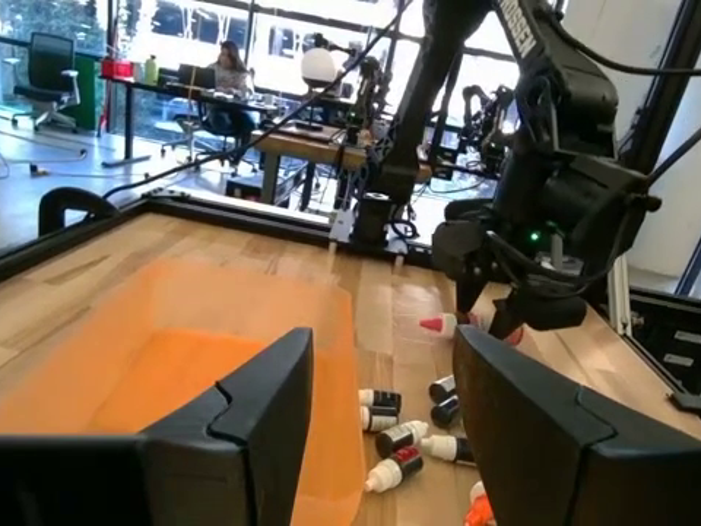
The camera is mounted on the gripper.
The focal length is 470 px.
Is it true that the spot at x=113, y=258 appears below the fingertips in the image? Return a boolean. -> false
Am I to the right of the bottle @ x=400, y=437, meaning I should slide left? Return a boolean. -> false
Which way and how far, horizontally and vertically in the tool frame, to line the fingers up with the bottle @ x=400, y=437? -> 3.1 centimetres to the right, then 17.7 centimetres down
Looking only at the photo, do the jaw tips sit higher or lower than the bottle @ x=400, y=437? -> higher
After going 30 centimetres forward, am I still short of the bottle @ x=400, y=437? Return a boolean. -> false
